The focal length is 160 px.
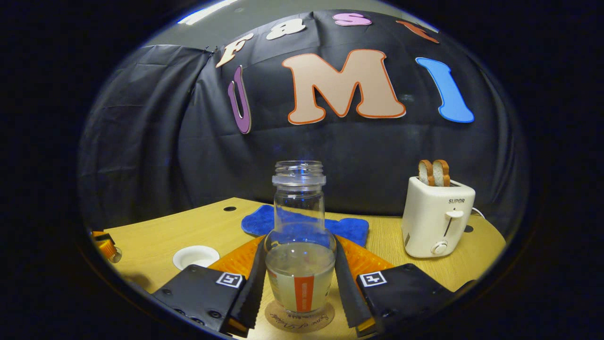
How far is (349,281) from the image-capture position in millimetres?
69

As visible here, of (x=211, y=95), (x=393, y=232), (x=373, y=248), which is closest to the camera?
(x=373, y=248)

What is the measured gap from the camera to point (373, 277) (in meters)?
0.06

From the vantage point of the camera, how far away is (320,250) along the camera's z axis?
107mm

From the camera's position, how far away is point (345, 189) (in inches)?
20.18

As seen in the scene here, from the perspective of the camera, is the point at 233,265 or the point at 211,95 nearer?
the point at 233,265

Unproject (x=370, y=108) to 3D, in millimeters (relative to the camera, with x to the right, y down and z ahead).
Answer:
(216, -238, 410)

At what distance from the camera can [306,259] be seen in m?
0.10

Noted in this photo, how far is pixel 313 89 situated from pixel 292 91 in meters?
0.09

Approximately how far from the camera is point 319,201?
0.374 feet

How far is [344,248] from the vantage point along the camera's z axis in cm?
11.8

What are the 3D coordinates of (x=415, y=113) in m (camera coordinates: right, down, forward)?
(0.357, -0.218, 0.348)

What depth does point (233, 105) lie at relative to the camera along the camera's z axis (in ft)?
2.14

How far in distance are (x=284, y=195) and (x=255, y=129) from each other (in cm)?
55.7

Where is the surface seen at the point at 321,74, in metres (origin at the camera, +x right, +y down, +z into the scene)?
(0.069, -0.415, 0.442)

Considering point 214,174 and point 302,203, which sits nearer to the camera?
point 302,203

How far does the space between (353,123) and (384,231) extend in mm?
403

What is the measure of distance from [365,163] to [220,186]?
782 millimetres

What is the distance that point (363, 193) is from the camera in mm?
489

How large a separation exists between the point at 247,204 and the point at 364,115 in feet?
2.23

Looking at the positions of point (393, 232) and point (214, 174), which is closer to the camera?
point (393, 232)

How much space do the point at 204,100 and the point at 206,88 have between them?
10.7 cm

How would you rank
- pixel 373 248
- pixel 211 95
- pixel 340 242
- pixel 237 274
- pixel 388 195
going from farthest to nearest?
pixel 211 95 > pixel 388 195 > pixel 373 248 > pixel 340 242 > pixel 237 274
